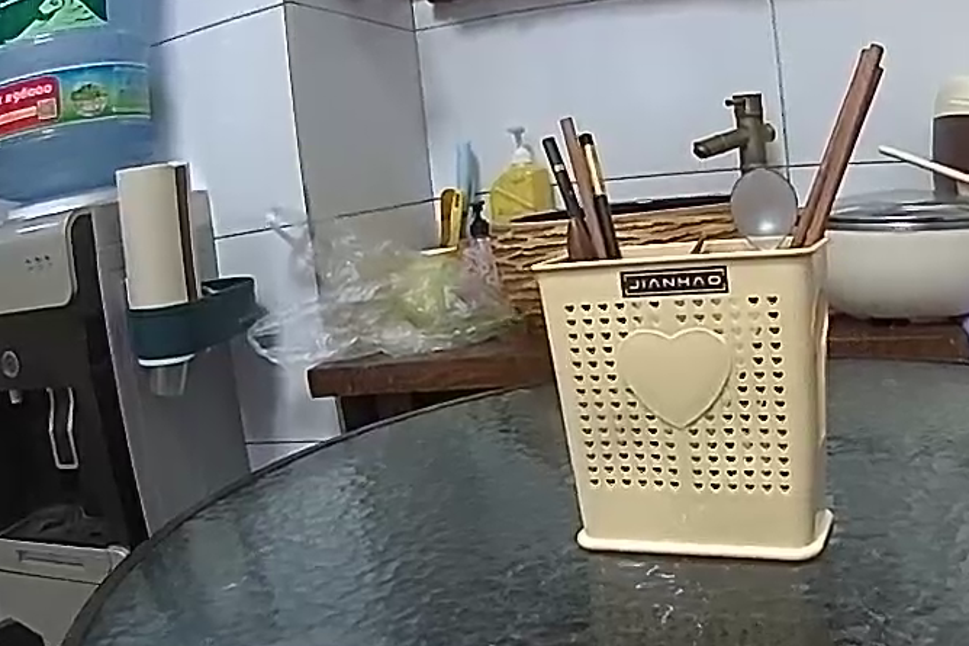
How far is the pot seen at column 911, row 246 from the cream perforated utensil holder seen at column 685, row 405? Use a full sentence.
=> The straight-line distance between the pot seen at column 911, row 246 and the cream perforated utensil holder seen at column 685, row 405 is 57.6 cm.
need width of the cream perforated utensil holder seen at column 685, row 405
Use a full sentence.
=> Edge to edge, the cream perforated utensil holder seen at column 685, row 405 spans 13.4 cm.
Which of these is closer to the viewer: the metal spoon seen at column 763, row 203 or the pot seen at column 911, row 246? Use a full sentence.
=> Of the two, the metal spoon seen at column 763, row 203 and the pot seen at column 911, row 246, the one nearest the camera is the metal spoon.
